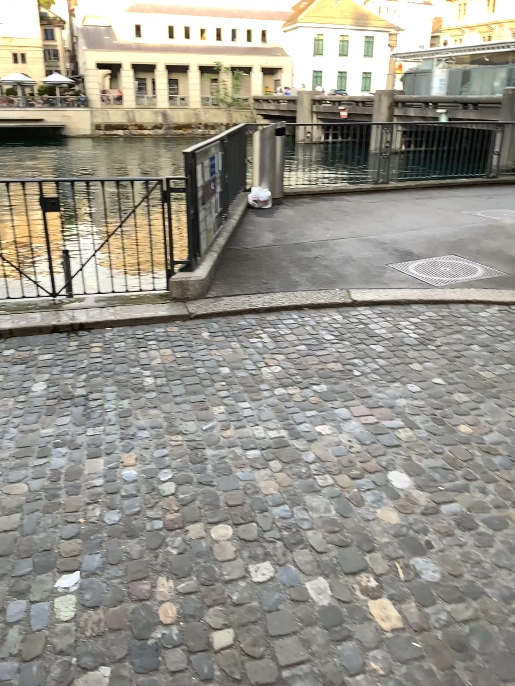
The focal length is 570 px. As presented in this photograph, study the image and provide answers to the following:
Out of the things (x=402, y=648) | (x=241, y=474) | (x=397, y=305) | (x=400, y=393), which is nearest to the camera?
(x=402, y=648)

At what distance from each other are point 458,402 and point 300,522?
1.39m

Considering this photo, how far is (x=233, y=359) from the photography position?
3846 millimetres

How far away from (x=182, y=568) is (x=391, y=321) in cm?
295

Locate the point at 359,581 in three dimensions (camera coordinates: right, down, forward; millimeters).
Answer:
(343, 818, 1946)

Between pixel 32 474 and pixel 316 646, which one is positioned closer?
pixel 316 646

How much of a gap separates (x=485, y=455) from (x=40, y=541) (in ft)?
6.45

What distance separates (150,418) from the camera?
3.08 meters

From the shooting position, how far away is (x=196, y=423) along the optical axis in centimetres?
302

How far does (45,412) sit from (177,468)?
0.97 metres

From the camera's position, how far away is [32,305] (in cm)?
477

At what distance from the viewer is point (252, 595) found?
6.23 ft

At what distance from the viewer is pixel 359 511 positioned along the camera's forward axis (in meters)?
2.30

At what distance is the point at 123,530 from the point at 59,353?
2047 millimetres

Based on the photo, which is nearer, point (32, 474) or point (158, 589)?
point (158, 589)

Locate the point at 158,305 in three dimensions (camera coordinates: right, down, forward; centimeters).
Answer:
(-85, -30, 486)

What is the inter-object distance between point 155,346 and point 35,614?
241 cm

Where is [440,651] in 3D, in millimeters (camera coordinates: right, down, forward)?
(533, 913, 1685)

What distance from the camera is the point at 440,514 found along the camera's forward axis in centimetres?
227

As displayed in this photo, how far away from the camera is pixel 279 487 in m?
2.47

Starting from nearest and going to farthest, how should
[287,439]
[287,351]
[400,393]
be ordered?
[287,439] → [400,393] → [287,351]

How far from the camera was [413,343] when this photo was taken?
405 cm

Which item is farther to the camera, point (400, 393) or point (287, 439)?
point (400, 393)
